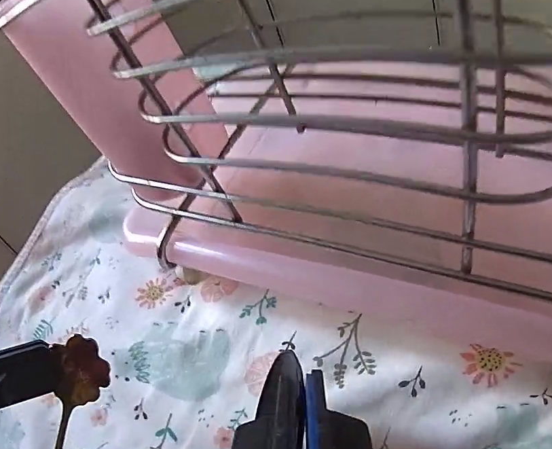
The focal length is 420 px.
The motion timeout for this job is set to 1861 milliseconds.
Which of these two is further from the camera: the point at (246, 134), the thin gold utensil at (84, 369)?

The point at (246, 134).

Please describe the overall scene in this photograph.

A metal wire rack with a pink plastic base stands on a white cloth printed with flowers and leaves. Dark gripper tips are visible at the bottom edge, and a brownish, flower-shaped item with a thin stem appears at the lower left.

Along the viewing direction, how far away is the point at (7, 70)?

About 73.4 cm.

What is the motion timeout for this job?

The motion timeout for this job is 1861 milliseconds.

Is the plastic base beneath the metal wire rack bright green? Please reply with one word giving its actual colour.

Pink

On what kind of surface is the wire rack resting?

The rack is resting on a white cloth with a floral and leaf pattern.

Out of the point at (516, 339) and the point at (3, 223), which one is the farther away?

The point at (3, 223).

